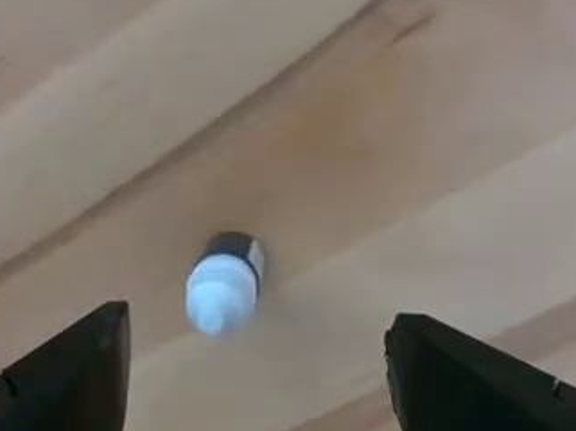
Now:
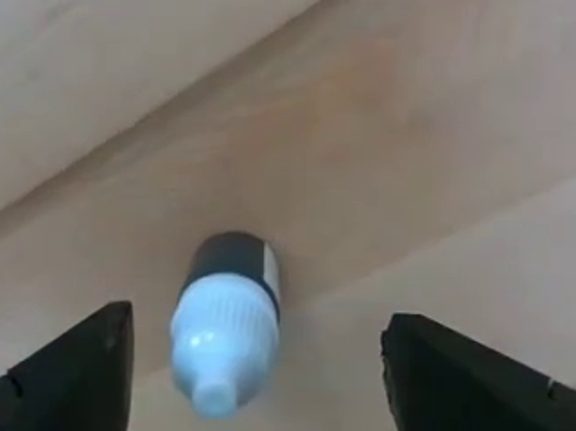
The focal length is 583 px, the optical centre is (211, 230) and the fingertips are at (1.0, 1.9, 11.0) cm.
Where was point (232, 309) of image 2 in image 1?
[224, 273]
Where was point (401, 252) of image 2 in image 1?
[354, 239]
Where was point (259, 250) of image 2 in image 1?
[248, 242]
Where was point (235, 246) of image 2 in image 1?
[230, 240]
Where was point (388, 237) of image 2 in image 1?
[344, 229]
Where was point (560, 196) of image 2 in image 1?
[466, 195]
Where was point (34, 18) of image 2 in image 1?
[95, 90]
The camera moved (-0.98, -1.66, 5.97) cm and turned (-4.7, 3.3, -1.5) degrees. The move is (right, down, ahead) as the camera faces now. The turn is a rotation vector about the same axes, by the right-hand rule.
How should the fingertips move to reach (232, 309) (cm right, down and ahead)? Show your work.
In image 1: (224, 273)
Lens distortion: small
Without the rotation = (224, 273) rotated by (4.7, -3.3, 1.5) degrees = (190, 225)
Disparity in y = 225 - 309 = -84 px
Pixels from centre = 225 - 230 = -5 px
Depth = (focal length × move down - pixels from centre × move ahead) / disparity = (583 × (-1.66) - (-5) × 5.97) / (-84) = (-967.78 - (-29.85)) / (-84) = -937.93 / (-84) = 11.2 cm
Right of the camera = (x - centre x) × depth / focal length = (232 - 211) × 11.2 / 583 = 0.4 cm
Down from the camera = (y - centre y) × depth / focal length = (309 - 230) × 11.2 / 583 = 1.5 cm
From the fingertips = (right, down, depth) - fingertips = (0.4, 1.5, 11.2) - (1.0, 1.9, 11.0) = (-0.6, -0.4, 0.2) cm
Would the fingertips close on that exact spot? yes
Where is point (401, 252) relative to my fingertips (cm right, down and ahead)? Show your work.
In image 1: (354, 239)
Lens distortion: small
Without the rotation = (354, 239) rotated by (4.7, -3.3, 1.5) degrees = (319, 195)
Disparity in x = 319 - 401 = -82 px
Pixels from centre = 319 - 211 = 108 px
Depth = (focal length × move right - pixels from centre × move ahead) / disparity = (583 × (-0.98) - 108 × 5.97) / (-82) = (-571.34 - 644.76) / (-82) = -1216.1 / (-82) = 14.8 cm
Right of the camera = (x - centre x) × depth / focal length = (401 - 211) × 14.8 / 583 = 4.8 cm
Down from the camera = (y - centre y) × depth / focal length = (252 - 230) × 14.8 / 583 = 0.6 cm
From the fingertips = (right, down, depth) - fingertips = (4.8, 0.6, 14.8) - (1.0, 1.9, 11.0) = (3.8, -1.3, 3.8) cm
Would the fingertips close on that exact spot? no
